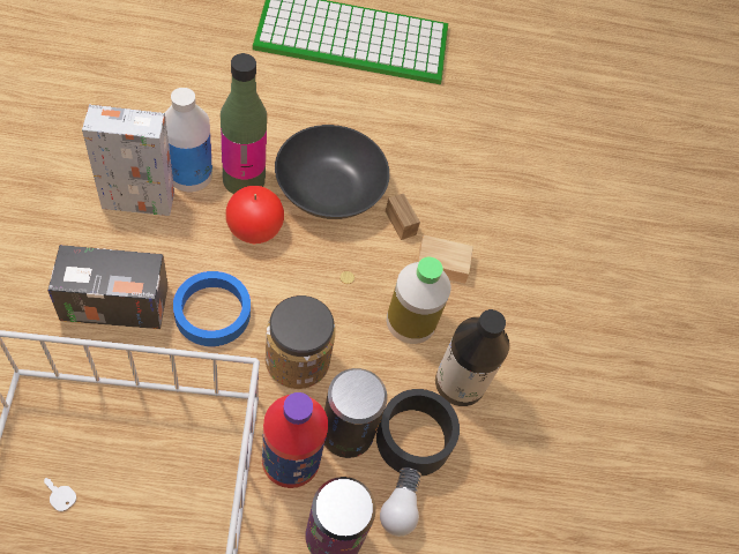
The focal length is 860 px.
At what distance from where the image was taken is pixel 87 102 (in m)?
1.25

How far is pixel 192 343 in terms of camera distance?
108.1 centimetres

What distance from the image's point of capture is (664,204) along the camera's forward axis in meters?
1.29

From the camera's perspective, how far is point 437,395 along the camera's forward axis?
1033 millimetres

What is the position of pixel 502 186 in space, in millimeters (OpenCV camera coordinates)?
(198, -134, 1270)

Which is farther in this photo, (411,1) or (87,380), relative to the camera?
(411,1)

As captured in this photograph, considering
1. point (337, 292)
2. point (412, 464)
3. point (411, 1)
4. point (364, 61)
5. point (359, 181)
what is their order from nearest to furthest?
point (412, 464)
point (337, 292)
point (359, 181)
point (364, 61)
point (411, 1)

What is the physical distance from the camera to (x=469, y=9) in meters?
1.46

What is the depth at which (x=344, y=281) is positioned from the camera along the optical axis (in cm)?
115.2

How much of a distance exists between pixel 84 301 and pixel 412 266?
15.65 inches

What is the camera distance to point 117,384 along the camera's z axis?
103.5 centimetres

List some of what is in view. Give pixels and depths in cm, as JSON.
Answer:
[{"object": "box", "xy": [109, 286], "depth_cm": 101.9}, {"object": "bottle", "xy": [243, 128], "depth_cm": 108.2}, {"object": "block", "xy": [448, 255], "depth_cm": 116.5}, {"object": "jar", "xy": [299, 342], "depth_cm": 98.4}]

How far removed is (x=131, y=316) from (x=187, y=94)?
287 mm

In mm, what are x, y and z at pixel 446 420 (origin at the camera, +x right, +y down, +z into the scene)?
(93, 174, 1038)

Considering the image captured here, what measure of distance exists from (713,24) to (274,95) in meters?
0.80

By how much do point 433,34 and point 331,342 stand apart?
624 millimetres

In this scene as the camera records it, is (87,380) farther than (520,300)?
No

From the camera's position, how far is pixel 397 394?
1.08m
